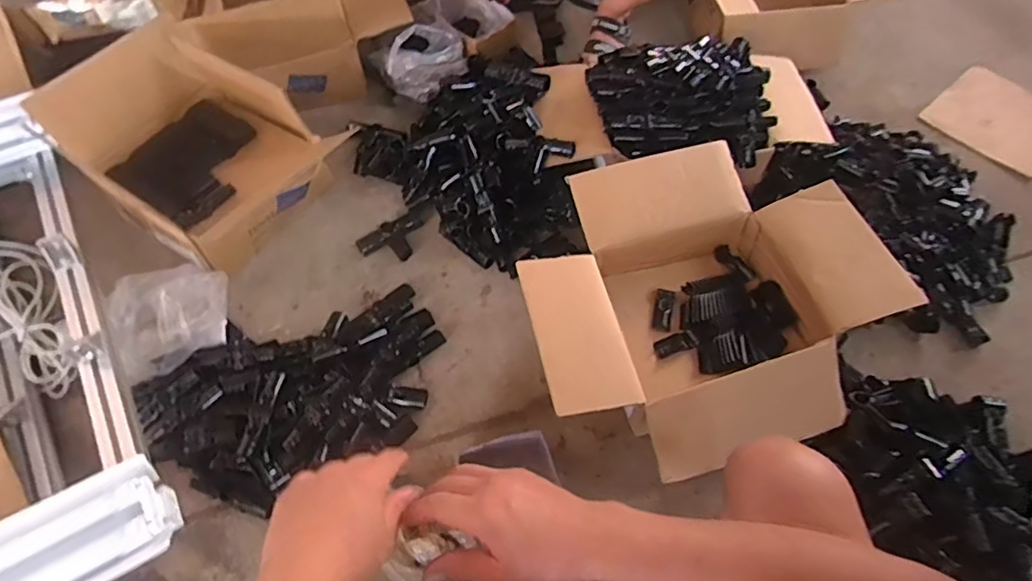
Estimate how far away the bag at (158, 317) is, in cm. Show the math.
Edges: (105, 315), (227, 315)
True size ~ 19.6 cm
Size in pixels = 227 - 105 = 122 px
Focal length ~ 570 px
Depth = focal length * true size / size in pixels = 570 * 19.6 / 122 = 91.6 cm
